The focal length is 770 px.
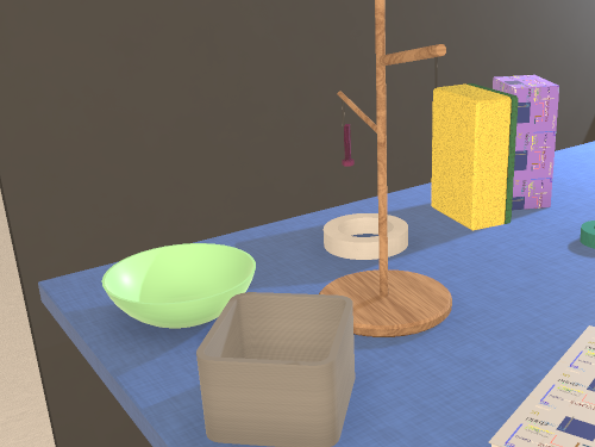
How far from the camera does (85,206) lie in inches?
41.04

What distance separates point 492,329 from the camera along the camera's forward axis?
0.797 meters

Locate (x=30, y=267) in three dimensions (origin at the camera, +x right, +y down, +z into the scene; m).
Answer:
(-0.351, 0.058, 1.025)

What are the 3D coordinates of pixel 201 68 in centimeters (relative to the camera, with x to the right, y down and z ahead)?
(-13.2, -21.3, 107.8)

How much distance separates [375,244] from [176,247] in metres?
0.252

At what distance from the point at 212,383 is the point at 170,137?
0.533 metres

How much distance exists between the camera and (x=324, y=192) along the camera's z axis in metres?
1.242

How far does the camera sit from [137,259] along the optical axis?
914mm

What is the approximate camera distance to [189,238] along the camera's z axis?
1137 mm

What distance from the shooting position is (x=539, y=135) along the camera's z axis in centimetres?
110.5

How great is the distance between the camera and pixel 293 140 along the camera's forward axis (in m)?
1.186

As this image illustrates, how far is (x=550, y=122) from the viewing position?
1100 mm

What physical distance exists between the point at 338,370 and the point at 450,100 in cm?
24.7

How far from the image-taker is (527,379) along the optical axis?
70.2 centimetres

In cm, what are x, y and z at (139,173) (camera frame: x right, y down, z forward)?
(-21.6, -6.8, 107.0)
